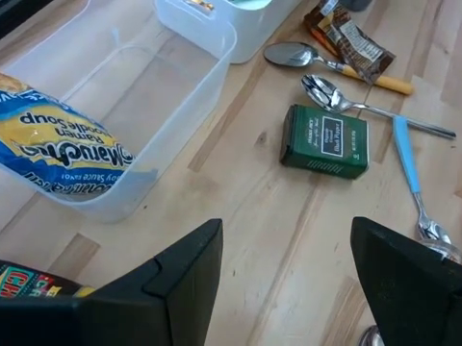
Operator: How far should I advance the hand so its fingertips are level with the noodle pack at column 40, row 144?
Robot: 0.085 m.
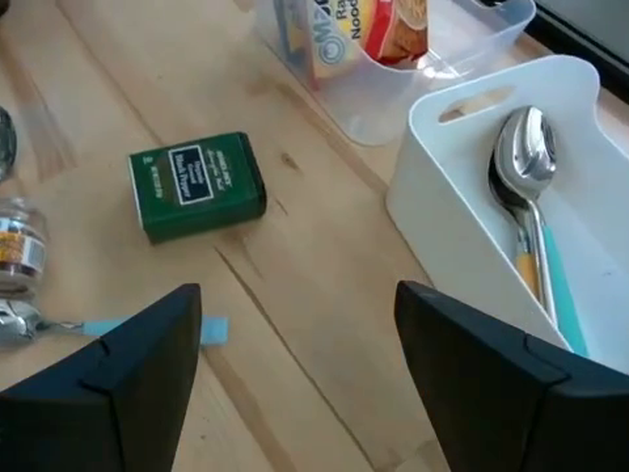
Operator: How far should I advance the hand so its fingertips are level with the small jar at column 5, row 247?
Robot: 0.127 m.
